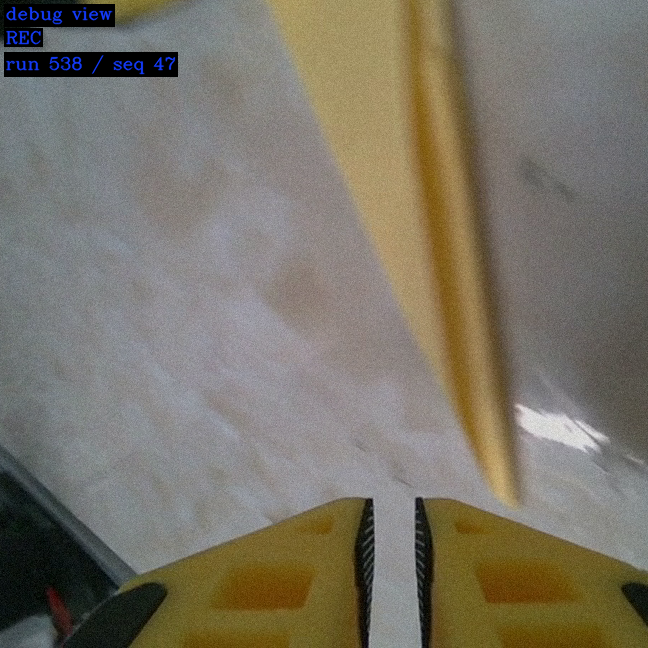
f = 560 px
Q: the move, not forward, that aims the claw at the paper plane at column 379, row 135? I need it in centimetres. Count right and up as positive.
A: [-0.3, 5.3]
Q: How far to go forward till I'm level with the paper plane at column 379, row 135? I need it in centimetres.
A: 6.3
